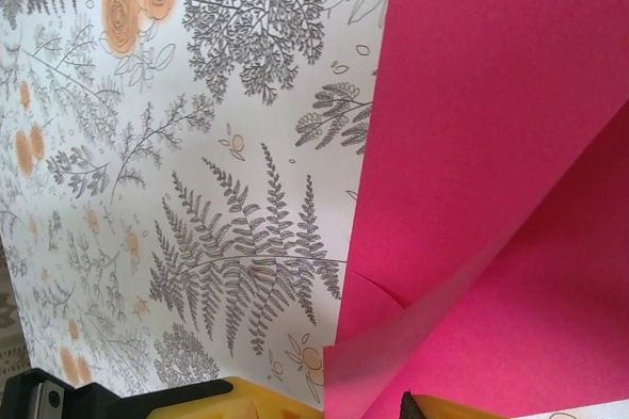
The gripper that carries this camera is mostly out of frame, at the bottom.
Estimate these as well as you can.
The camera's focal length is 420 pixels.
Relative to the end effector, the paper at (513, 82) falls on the right.
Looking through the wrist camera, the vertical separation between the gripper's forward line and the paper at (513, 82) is 6.7 centimetres up.
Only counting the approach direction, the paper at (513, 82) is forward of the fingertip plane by 5.0 centimetres.
